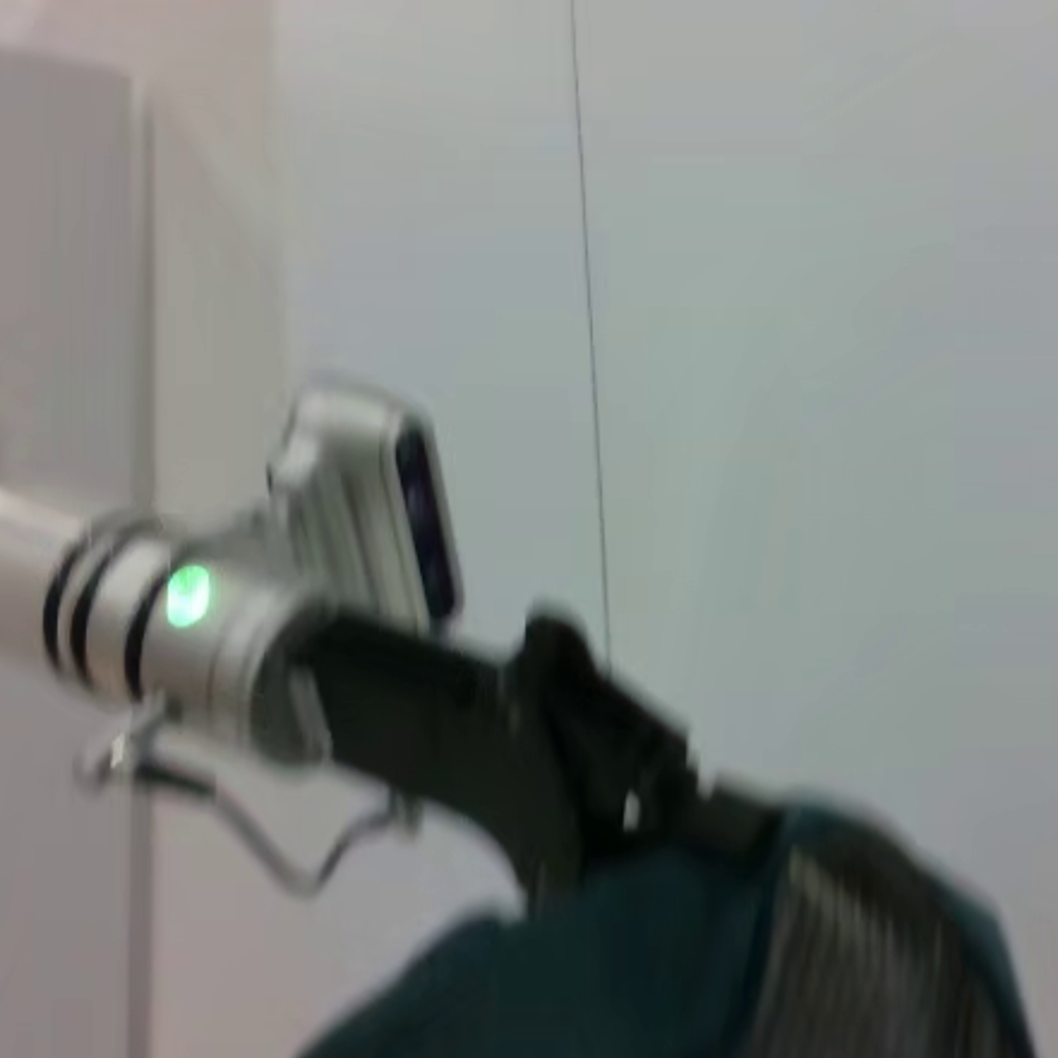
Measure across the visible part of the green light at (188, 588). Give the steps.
Physical size: about 1.7 cm
Endpoints: (188, 567), (188, 627)
Apparent size = 627 - 567 = 60 px
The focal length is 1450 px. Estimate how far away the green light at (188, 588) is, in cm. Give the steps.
Distance from the camera = focal length * physical size / apparent size = 1450 * 1.7 / 60 = 41.1 cm
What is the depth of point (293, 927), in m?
0.98
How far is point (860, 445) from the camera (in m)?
0.59
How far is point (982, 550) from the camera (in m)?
0.54
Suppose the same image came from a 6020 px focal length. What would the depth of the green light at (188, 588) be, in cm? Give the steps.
Distance from the camera = focal length * physical size / apparent size = 6020 * 1.7 / 60 = 170.6 cm
